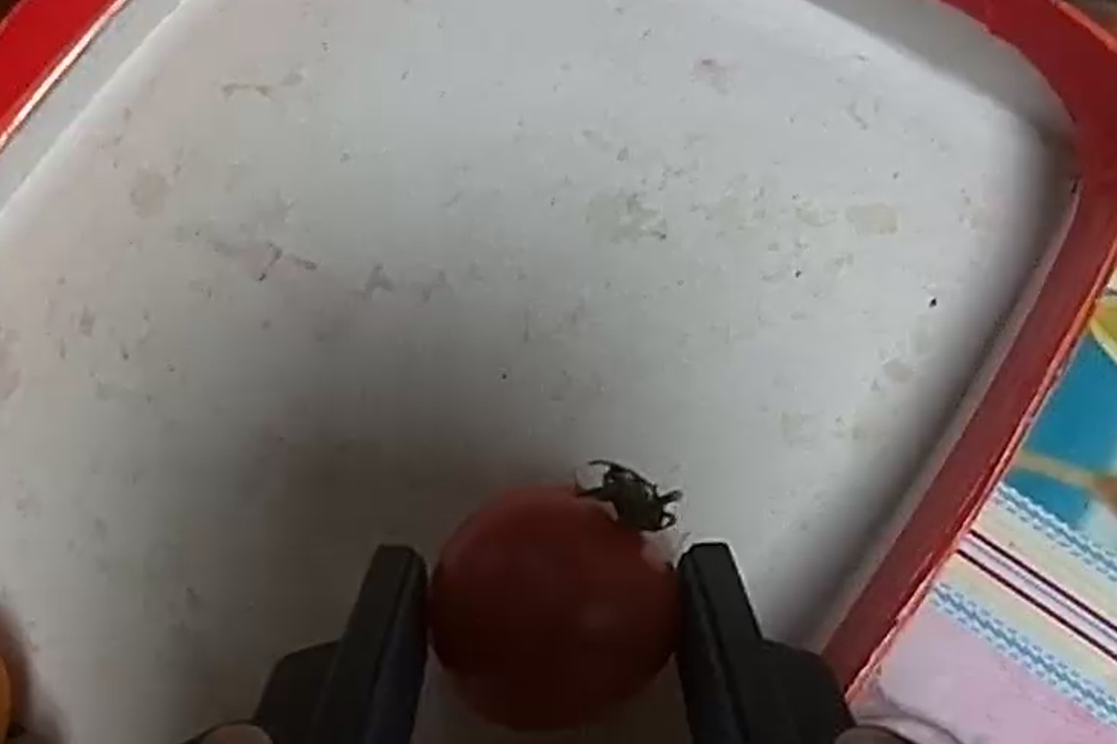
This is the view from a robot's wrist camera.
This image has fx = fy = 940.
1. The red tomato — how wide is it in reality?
The span of the red tomato from edge to edge is 1 inch.
